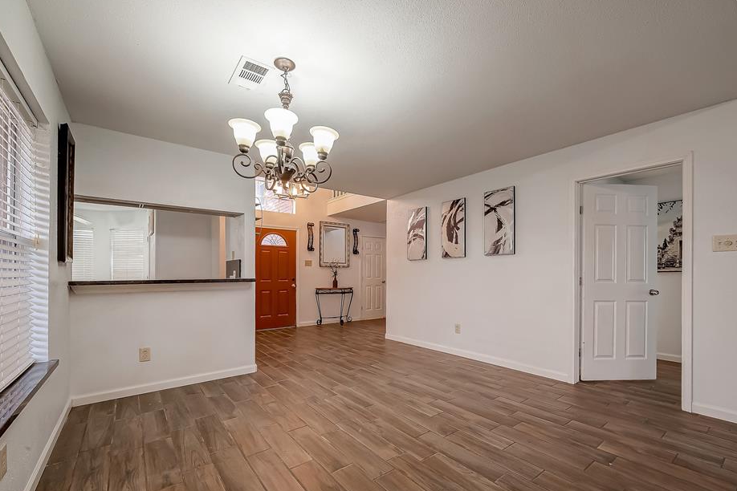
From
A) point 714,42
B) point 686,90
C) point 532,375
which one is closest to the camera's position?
point 714,42

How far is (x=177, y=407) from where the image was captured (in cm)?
290

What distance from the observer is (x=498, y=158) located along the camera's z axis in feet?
12.6

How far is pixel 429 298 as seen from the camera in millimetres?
5040

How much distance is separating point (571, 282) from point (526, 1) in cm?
269

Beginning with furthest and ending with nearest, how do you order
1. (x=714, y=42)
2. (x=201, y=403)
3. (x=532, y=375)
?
(x=532, y=375) > (x=201, y=403) > (x=714, y=42)

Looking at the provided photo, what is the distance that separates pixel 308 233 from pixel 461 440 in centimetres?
540

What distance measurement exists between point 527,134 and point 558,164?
2.20 feet

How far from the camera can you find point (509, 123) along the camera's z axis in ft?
9.56

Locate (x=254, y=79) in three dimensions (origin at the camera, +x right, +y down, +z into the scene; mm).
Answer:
(-724, -1061, 2239)

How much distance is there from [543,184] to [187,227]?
439 cm

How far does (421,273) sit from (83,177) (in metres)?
4.02

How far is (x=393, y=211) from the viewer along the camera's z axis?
5.80 metres

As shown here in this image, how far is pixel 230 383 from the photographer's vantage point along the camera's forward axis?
11.4 ft

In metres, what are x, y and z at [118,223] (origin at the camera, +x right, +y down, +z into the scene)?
(-3.78, -0.33, 5.42)

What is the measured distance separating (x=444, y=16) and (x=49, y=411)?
3157 millimetres

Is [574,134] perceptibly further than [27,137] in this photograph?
Yes

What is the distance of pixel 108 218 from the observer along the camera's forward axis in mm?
5414

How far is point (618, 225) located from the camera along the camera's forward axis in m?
3.45

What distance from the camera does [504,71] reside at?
2126 millimetres

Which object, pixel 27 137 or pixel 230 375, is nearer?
pixel 27 137

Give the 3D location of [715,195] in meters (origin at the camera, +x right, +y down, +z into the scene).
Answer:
(2.63, -0.38, 2.55)

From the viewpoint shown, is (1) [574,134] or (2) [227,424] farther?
(1) [574,134]
